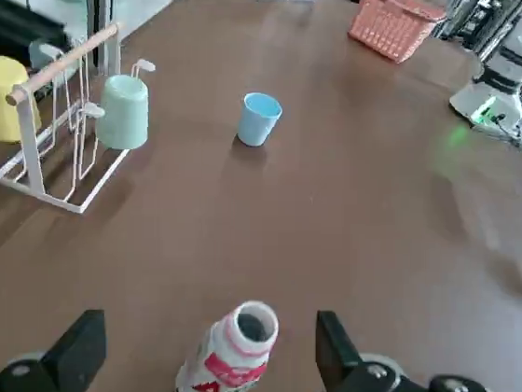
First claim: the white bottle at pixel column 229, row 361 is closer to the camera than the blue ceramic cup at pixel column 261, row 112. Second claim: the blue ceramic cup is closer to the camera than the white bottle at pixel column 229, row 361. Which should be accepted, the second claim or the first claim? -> The first claim
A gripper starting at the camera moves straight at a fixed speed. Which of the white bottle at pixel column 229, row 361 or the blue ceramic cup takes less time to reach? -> The white bottle
